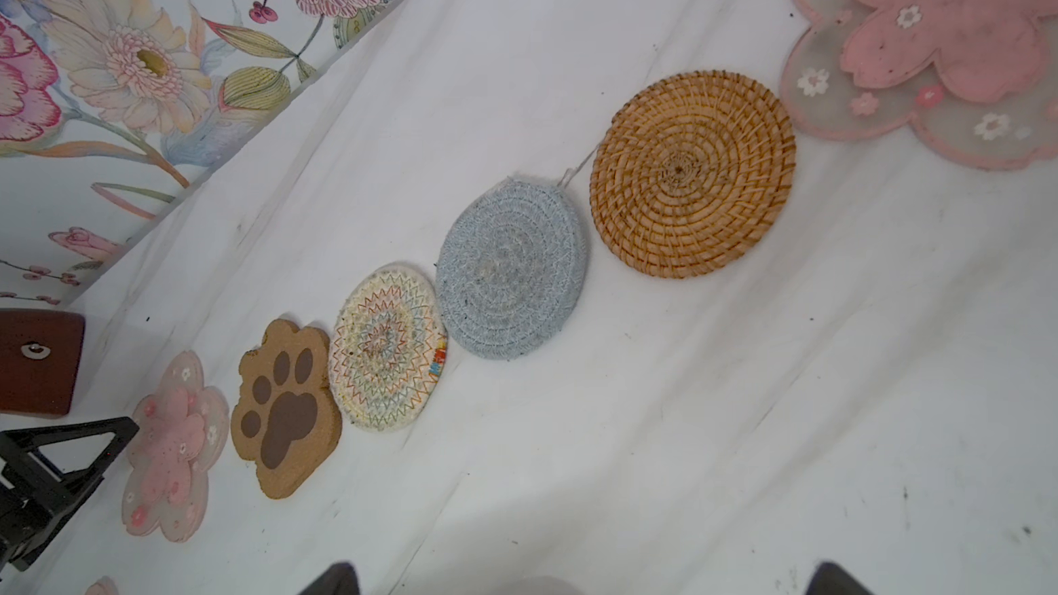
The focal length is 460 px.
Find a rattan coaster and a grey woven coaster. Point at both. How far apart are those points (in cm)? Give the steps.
Rattan coaster: pixel (693, 169), depth ≈ 23.9 cm
Grey woven coaster: pixel (512, 262), depth ≈ 27.8 cm
Gap in the image plane ≈ 10.8 cm
Depth gap = 27.8 − 23.9 = 3.9 cm
Straight-line distance = √(gap in the image plane² + depth gap²) = √(10.8² + 3.9²) = 11.5 cm
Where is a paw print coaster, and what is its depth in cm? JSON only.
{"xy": [286, 426], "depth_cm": 34.3}
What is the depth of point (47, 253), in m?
0.538
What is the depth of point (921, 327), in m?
0.191
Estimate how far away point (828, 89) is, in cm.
21.9
